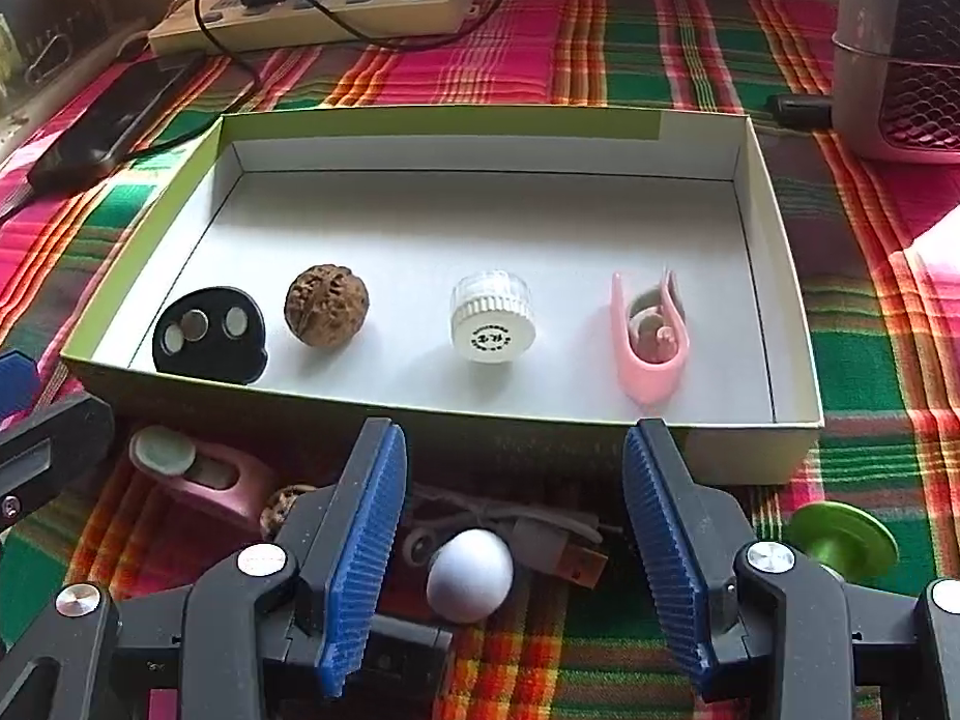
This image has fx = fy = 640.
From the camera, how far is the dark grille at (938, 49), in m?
0.226
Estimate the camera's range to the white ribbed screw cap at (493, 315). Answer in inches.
7.7
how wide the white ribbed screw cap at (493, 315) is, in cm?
2.5
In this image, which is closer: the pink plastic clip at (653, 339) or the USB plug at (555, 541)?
USB plug
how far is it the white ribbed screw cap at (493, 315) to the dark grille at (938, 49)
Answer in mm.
232
